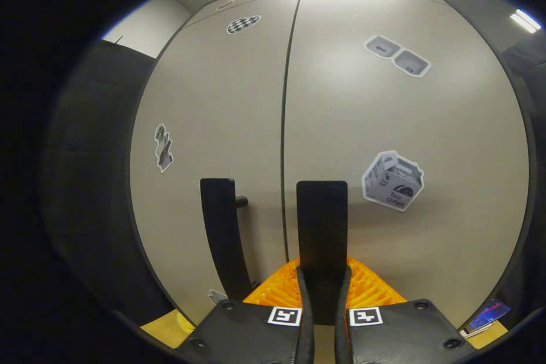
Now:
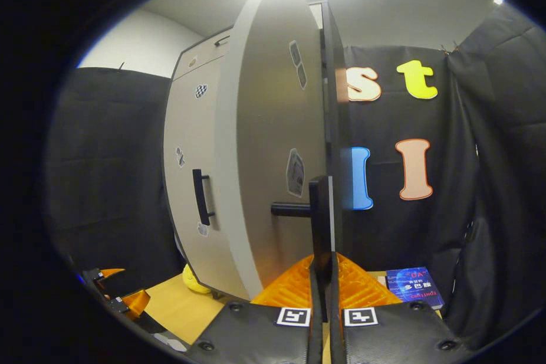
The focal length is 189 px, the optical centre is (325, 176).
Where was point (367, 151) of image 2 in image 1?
hidden
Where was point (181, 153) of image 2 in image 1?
moved
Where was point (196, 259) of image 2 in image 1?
moved
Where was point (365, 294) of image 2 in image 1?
on the gripper
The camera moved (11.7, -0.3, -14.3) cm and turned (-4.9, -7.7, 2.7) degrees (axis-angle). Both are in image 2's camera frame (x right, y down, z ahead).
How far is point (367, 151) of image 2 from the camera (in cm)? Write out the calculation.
In image 1: hidden, so can't triangulate
Depth ≈ 32.1 cm
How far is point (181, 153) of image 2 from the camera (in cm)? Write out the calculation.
In image 1: it moved, so can't triangulate
Depth ≈ 14.4 cm
